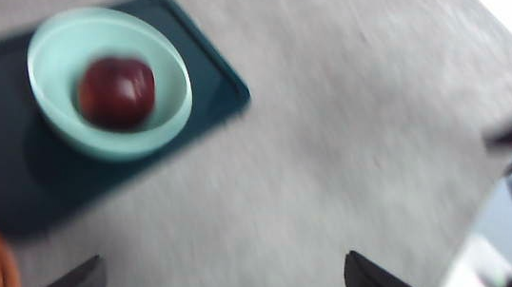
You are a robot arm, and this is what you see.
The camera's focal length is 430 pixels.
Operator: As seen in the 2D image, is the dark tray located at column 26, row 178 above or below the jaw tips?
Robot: Above.
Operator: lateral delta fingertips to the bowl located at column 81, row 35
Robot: 121 mm to the left.
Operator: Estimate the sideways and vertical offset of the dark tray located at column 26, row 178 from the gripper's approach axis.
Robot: 152 mm to the left and 54 mm down.
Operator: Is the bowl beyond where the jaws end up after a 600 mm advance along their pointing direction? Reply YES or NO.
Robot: NO.
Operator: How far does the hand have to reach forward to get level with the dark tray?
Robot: About 196 mm.
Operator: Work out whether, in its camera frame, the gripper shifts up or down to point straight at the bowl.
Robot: Up.
